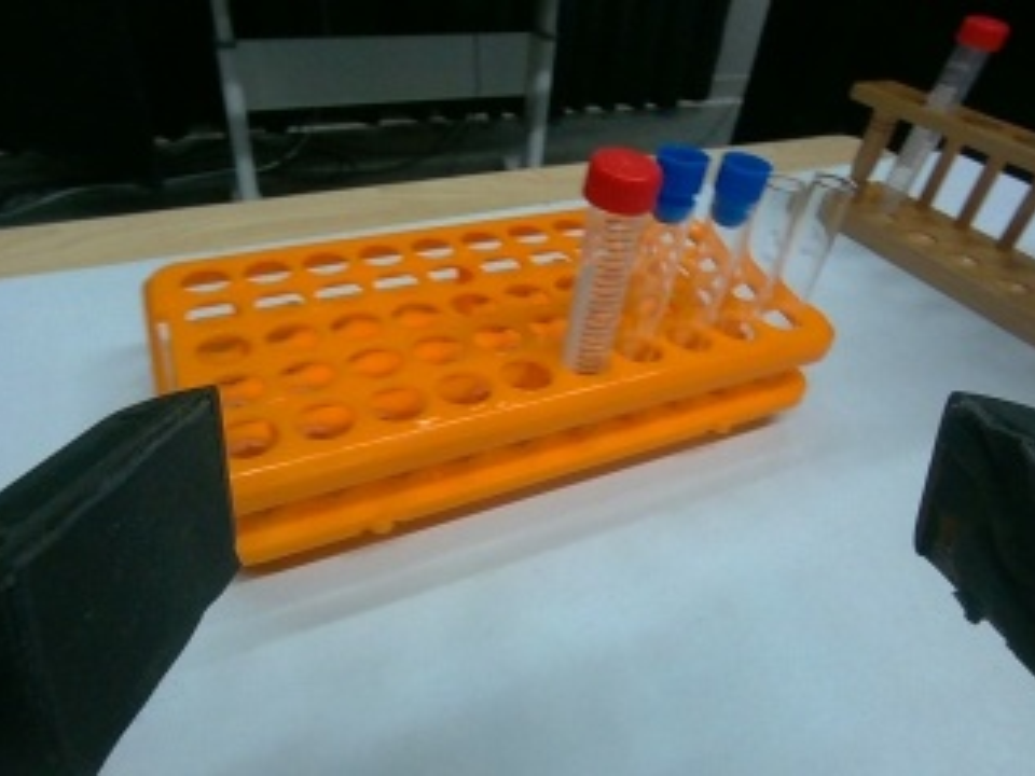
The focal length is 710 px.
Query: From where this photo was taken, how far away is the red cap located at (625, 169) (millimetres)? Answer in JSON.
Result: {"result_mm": 194}
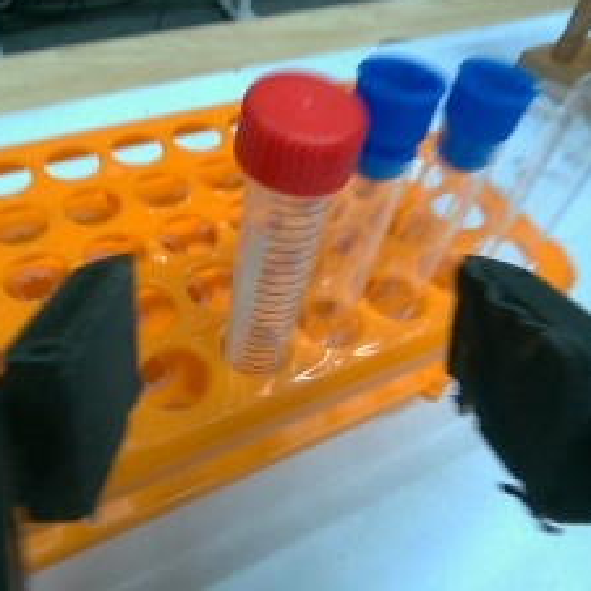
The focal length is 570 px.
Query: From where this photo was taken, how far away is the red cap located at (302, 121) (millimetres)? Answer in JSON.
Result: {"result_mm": 89}
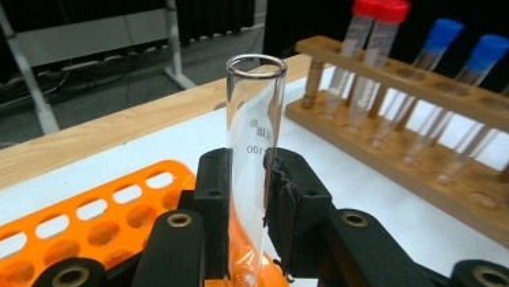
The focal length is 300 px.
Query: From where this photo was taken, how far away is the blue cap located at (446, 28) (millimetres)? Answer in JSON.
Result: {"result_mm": 202}
